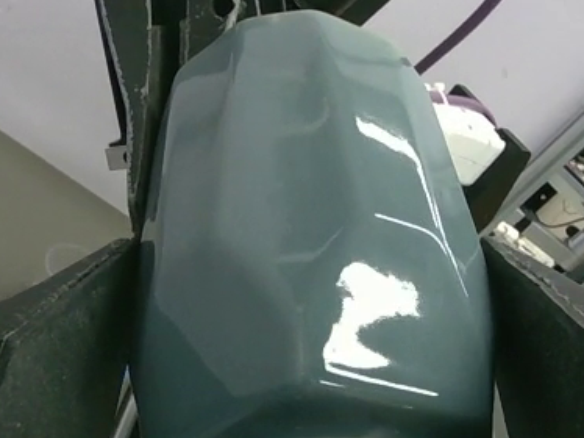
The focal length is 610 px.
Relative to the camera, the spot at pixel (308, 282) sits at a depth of 0.102 metres.
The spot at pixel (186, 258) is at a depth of 0.115 metres.
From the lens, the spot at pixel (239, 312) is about 0.103 metres away.
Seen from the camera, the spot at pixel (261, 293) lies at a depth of 0.103 metres.
